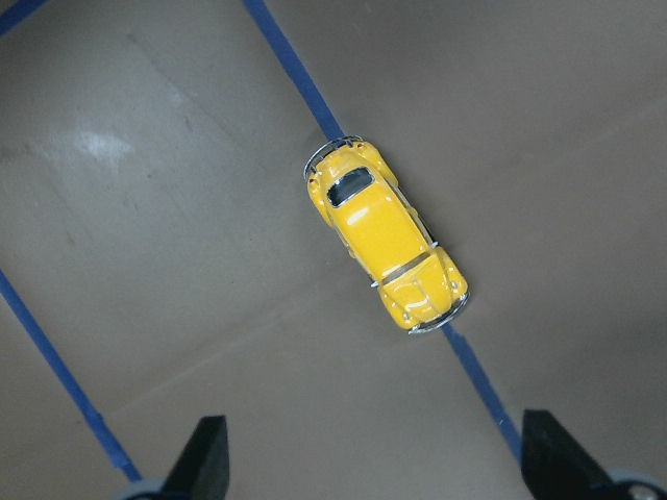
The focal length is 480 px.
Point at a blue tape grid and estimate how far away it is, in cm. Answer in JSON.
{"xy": [309, 85], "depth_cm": 29.0}
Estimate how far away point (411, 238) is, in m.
0.264
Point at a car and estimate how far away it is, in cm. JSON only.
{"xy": [355, 193], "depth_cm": 26.2}
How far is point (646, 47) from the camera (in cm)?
27.2
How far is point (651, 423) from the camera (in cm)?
30.6
